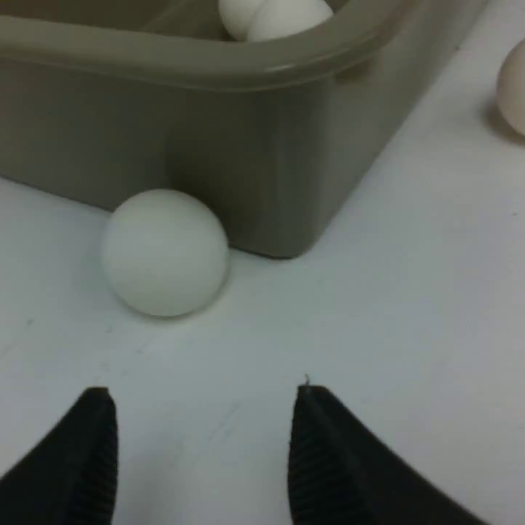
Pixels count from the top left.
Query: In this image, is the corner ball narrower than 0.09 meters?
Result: yes
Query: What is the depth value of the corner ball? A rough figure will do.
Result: 0.19 meters
